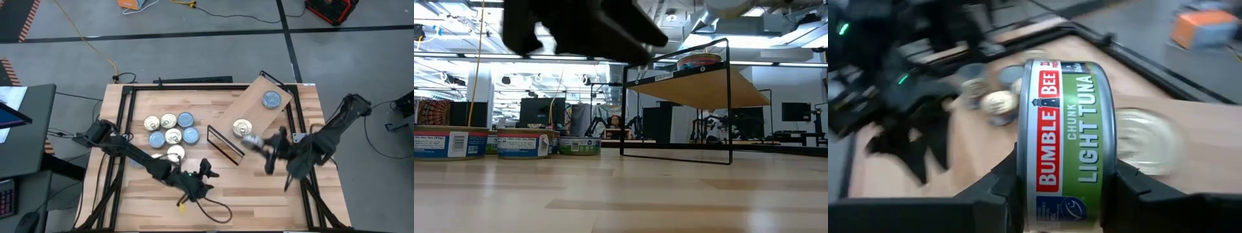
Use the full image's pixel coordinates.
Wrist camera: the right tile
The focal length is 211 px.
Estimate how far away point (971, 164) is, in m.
0.433
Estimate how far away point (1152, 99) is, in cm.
51.7
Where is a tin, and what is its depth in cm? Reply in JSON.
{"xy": [1069, 140], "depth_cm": 7.5}
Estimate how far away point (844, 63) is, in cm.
23.5
